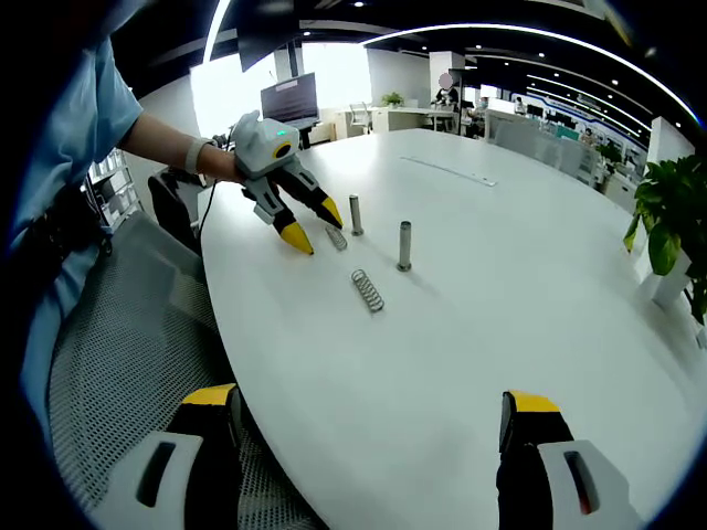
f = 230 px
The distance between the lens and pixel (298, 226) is 11.5 inches.
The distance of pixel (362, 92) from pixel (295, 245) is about 196.5 inches.
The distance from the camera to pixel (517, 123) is 29.0 inches.
